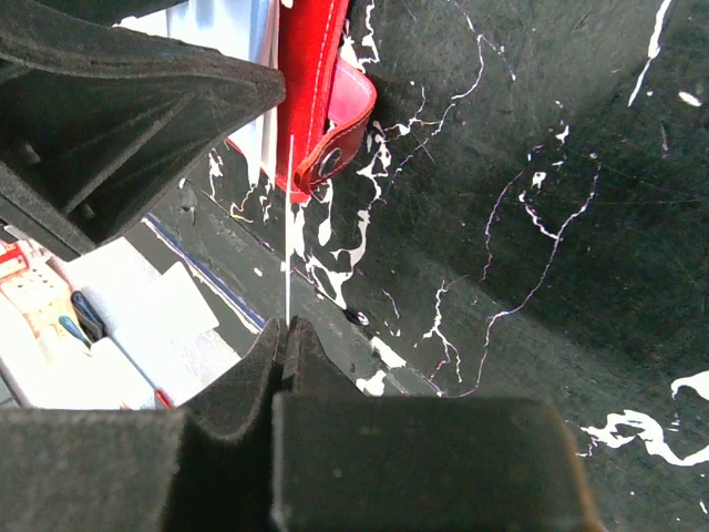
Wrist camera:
Depth to the point at x=308, y=54, please. Answer in m. No need to be exact.
0.16m

Is the point at x=568, y=272 less than 0.1m from the camera? True or false?
false

What is the distance between the camera and the point at x=419, y=325 in m? No need to be exact.
0.19m

Estimate the distance from the camera to the point at x=108, y=40. Answer in m. No need to be exact.
0.10m

Which is the far one, the point at x=185, y=395 or the point at x=174, y=159?
the point at x=185, y=395

What's the camera's distance to the point at x=13, y=311 in m? No need to be exact.
0.68m

